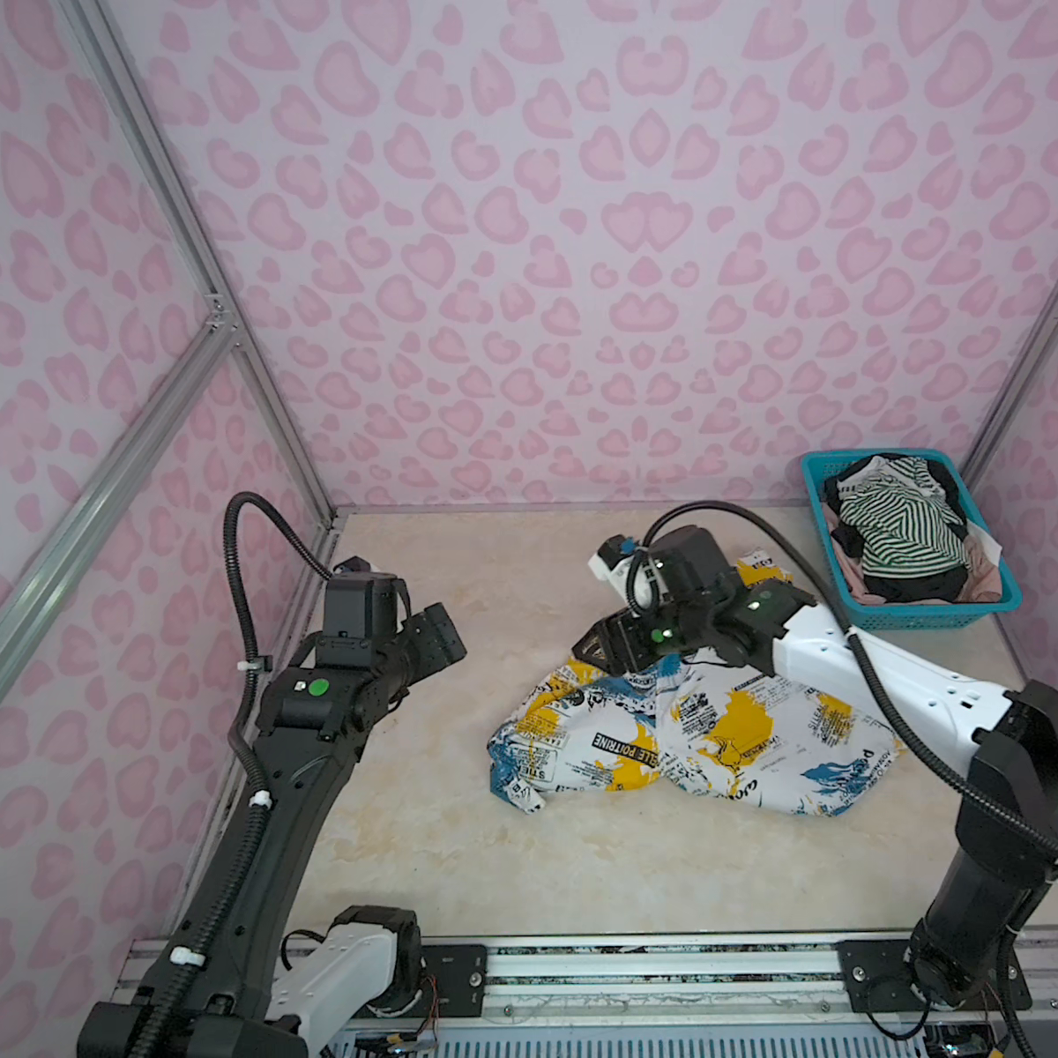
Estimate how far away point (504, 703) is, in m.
0.972
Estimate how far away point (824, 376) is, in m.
1.066
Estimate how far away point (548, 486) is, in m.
1.236
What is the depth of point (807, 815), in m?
0.852
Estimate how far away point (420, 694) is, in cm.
98.5
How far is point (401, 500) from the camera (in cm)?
126.5
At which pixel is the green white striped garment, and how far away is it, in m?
(902, 517), 1.001 m
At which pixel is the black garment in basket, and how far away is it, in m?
(937, 585), 0.979 m
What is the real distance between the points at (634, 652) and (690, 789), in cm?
27.2
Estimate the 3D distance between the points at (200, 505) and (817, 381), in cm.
94.9
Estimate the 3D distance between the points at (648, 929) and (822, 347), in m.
0.857
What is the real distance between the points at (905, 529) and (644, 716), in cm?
48.5
